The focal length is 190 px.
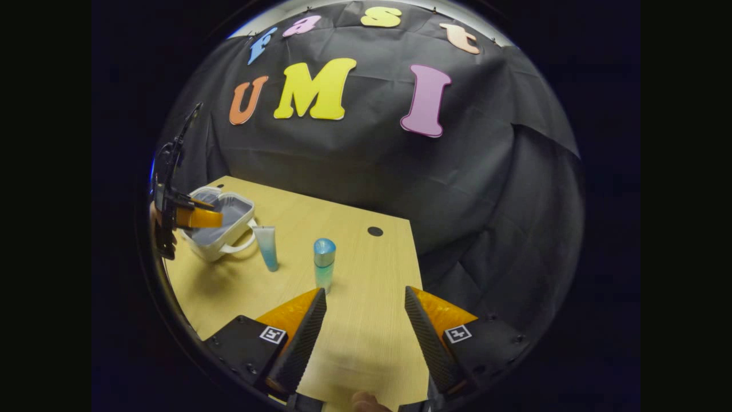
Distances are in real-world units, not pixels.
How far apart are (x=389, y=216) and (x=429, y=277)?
1.655 feet

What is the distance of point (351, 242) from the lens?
57.3 cm

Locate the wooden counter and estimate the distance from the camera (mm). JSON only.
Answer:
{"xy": [366, 275], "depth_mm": 461}

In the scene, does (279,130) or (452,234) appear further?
(452,234)

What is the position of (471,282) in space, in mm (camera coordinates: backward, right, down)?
(-808, 562, 343)

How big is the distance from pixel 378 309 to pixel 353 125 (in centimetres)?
67.4

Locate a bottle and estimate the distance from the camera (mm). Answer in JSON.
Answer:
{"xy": [324, 264], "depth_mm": 314}

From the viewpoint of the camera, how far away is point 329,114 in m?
0.598

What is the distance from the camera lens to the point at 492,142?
1.830ft

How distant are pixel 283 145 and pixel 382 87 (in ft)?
1.573

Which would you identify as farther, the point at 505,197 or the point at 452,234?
the point at 452,234

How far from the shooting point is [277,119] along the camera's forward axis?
62.7 cm

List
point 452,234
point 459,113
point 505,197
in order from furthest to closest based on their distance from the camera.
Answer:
point 452,234 → point 505,197 → point 459,113

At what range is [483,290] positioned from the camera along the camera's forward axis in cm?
71.7

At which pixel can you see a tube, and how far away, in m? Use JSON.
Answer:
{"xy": [266, 247], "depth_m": 0.341}

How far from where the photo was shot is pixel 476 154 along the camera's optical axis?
1.966ft

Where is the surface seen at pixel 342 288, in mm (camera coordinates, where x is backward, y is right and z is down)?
(-411, -46, 169)

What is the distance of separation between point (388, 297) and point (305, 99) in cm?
82.7

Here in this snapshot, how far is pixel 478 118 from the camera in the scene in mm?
519

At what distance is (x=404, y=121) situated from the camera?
1.875 ft
